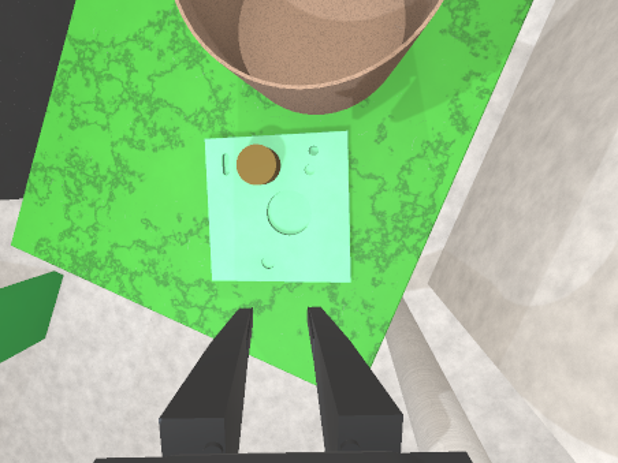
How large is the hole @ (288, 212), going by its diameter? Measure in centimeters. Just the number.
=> 5
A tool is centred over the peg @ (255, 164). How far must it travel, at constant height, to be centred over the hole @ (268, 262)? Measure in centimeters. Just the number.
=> 11
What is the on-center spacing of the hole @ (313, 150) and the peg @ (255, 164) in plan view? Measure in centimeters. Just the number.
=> 6
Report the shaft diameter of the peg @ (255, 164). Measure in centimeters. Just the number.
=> 4
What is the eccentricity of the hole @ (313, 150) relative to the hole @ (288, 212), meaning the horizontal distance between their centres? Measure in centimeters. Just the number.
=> 8
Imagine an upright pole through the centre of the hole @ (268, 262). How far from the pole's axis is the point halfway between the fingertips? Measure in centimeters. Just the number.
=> 6
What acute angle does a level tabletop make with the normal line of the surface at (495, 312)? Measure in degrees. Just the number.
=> 0
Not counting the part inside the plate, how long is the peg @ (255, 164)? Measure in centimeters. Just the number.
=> 3
